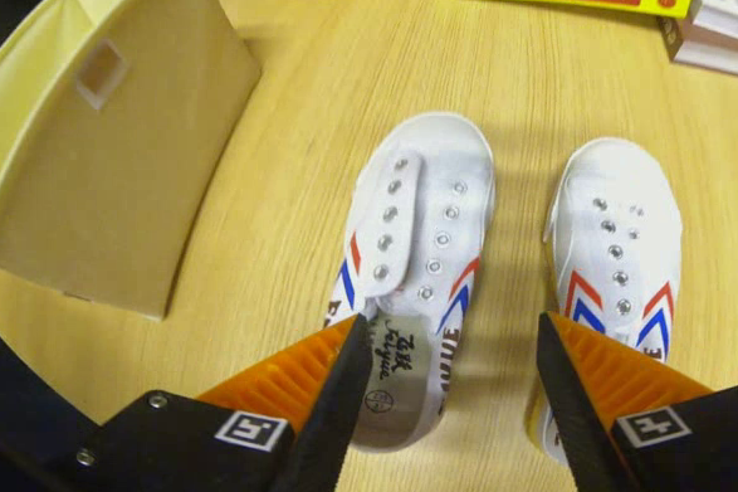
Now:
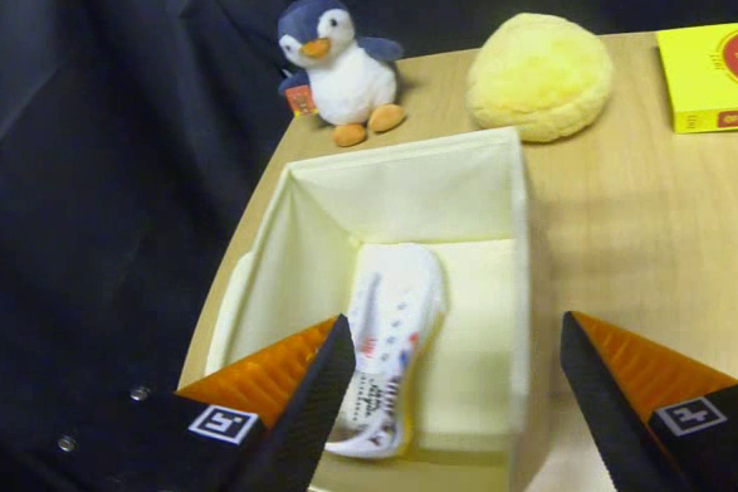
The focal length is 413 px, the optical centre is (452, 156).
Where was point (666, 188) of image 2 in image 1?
[395, 39]
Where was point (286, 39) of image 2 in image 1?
out of view
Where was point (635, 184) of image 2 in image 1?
[366, 33]
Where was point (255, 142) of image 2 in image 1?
hidden
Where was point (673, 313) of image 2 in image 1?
[342, 153]
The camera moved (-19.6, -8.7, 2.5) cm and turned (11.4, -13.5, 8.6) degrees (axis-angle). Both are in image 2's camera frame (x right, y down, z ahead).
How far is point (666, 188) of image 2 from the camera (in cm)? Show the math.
In image 1: (395, 39)
Lens distortion: too large to triangulate
Depth: about 38.6 cm
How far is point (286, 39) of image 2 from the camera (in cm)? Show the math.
In image 1: out of view, so can't triangulate
Depth: about 46.5 cm
